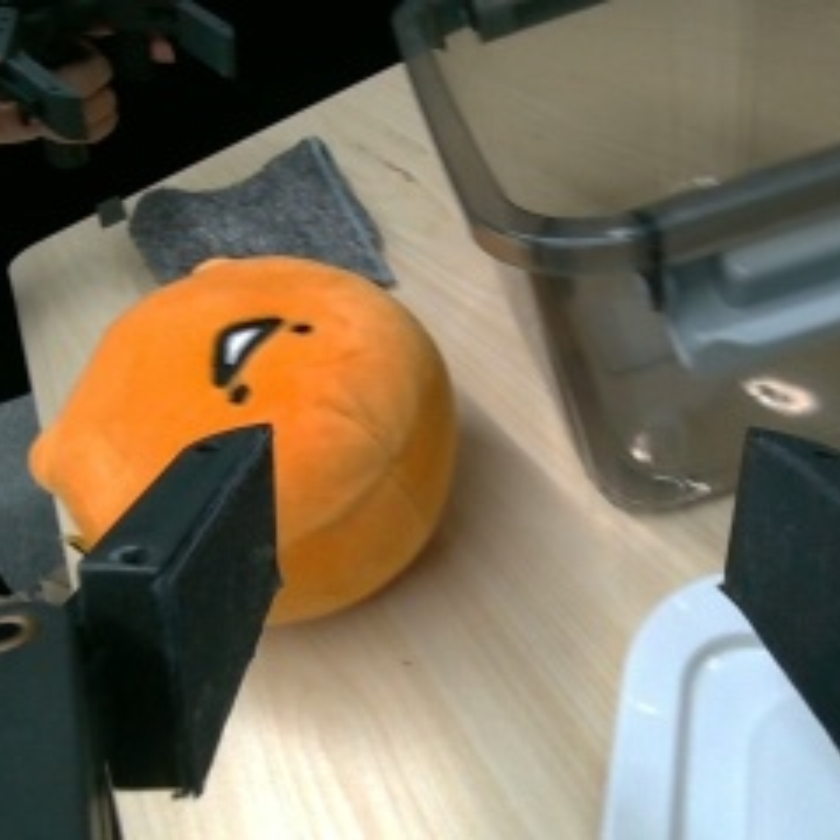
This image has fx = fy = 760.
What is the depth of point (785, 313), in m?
0.161
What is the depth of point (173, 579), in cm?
6.8
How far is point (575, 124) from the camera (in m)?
0.373
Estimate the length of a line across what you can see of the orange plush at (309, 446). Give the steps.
Real size ~ 12.4 cm
Edge pixels: (90, 361), (445, 499)
Apparent size = sqrt((445 - 90)**2 + (499 - 361)**2) = 381 px
